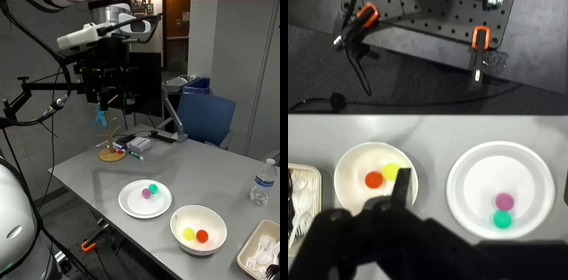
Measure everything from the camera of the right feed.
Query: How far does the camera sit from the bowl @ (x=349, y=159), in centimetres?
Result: 61.9
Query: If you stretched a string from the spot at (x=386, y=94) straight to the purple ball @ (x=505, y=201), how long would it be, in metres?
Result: 1.030
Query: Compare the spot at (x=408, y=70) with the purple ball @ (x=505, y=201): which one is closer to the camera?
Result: purple ball @ (x=505, y=201)
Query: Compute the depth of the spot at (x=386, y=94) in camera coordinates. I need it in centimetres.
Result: 148.2
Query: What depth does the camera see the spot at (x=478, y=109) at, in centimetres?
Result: 143.5
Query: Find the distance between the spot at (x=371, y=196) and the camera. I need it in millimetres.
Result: 657
